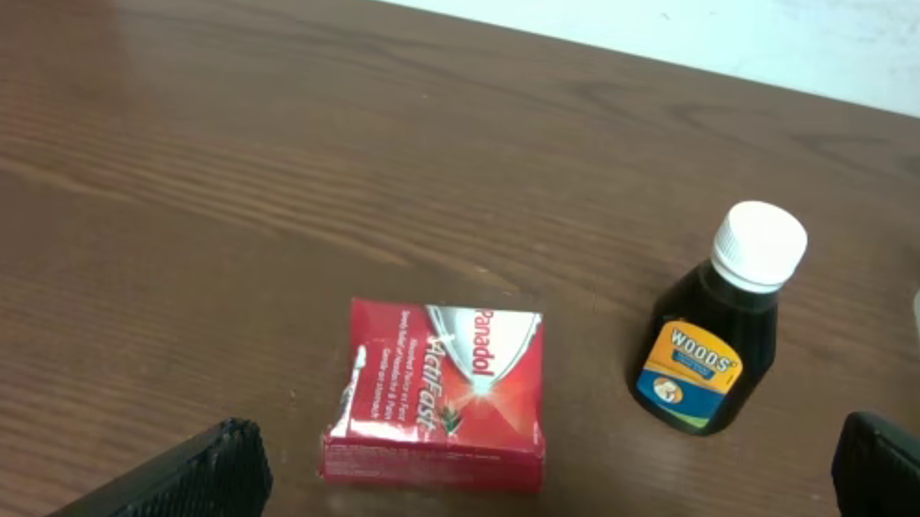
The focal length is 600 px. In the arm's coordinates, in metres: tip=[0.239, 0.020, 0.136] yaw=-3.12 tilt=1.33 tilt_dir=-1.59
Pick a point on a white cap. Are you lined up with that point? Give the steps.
White cap: at (760, 244)
Where the gripper would land if lowered straight down: below the image
Gap right in the image: about 0.088 m
Gap up in the image: about 0.111 m
Image right, in the arm's axes = (cos(yaw), sin(yaw)) = (cos(-3.12), sin(-3.12)) = (-1.000, -0.022)
Image up, in the arm's axes = (-sin(yaw), cos(yaw)) = (0.022, -1.000)
Move = gap right * image right + gap up * image up = 0.088 * (-1.000, -0.022) + 0.111 * (0.022, -1.000) = (-0.086, -0.113) m
New position = tip + move = (0.239, 0.020) + (-0.086, -0.113) = (0.153, -0.093) m
Length of the move = sqrt((-0.086)^2 + (-0.113)^2) = 0.142 m
Lined up (within 0.02 m)? 0.142 >= 0.02, so no
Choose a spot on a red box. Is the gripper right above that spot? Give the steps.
Red box: at (440, 408)
Where the gripper would land if lowered straight down: below the image
Gap right in the image: about -0.016 m
Gap up in the image: about 0.083 m
Image right, in the arm's axes = (cos(yaw), sin(yaw)) = (cos(-3.12), sin(-3.12)) = (-1.000, -0.022)
Image up, in the arm's axes = (-sin(yaw), cos(yaw)) = (0.022, -1.000)
Move = gap right * image right + gap up * image up = -0.016 * (-1.000, -0.022) + 0.083 * (0.022, -1.000) = (0.018, -0.083) m
New position = tip + move = (0.239, 0.020) + (0.018, -0.083) = (0.257, -0.063) m
Length of the move = sqrt(0.018^2 + (-0.083)^2) = 0.085 m
Lined up (within 0.02 m)? 0.085 >= 0.02, so no
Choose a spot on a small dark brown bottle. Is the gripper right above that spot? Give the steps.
Small dark brown bottle: at (702, 364)
Where the gripper would land if lowered straight down: below the image
Gap right in the image: about 0.087 m
Gap up in the image: about 0.104 m
Image right, in the arm's axes = (cos(yaw), sin(yaw)) = (cos(-3.12), sin(-3.12)) = (-1.000, -0.022)
Image up, in the arm's axes = (-sin(yaw), cos(yaw)) = (0.022, -1.000)
Move = gap right * image right + gap up * image up = 0.087 * (-1.000, -0.022) + 0.104 * (0.022, -1.000) = (-0.085, -0.106) m
New position = tip + move = (0.239, 0.020) + (-0.085, -0.106) = (0.154, -0.086) m
Length of the move = sqrt((-0.085)^2 + (-0.106)^2) = 0.136 m
Lined up (within 0.02 m)? 0.136 >= 0.02, so no
